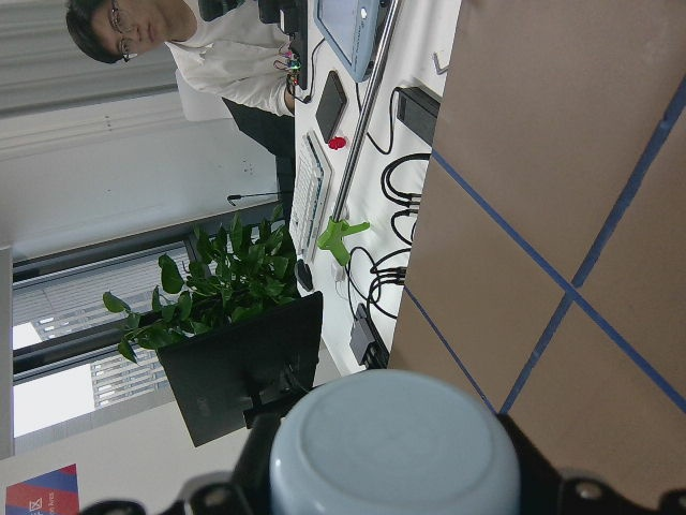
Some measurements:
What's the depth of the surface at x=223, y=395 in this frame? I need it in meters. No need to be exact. 1.03
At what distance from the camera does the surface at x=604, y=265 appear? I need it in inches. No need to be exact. 16
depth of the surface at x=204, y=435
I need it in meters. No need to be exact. 1.14
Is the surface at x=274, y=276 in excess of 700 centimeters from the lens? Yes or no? No
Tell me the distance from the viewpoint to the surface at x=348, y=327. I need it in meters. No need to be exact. 1.27
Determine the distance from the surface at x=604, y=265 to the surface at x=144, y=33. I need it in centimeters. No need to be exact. 121
